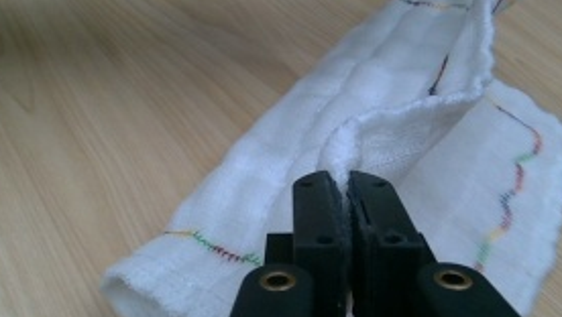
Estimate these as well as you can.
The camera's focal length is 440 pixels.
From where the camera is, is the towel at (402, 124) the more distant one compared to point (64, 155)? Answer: nope
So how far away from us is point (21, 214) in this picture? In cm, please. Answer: 19.4 centimetres
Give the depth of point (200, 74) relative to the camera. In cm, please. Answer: 26.2 centimetres
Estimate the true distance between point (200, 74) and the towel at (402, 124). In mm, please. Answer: 141 millimetres
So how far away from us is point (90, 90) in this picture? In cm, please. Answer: 24.4 centimetres
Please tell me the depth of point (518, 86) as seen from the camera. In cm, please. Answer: 29.4 centimetres
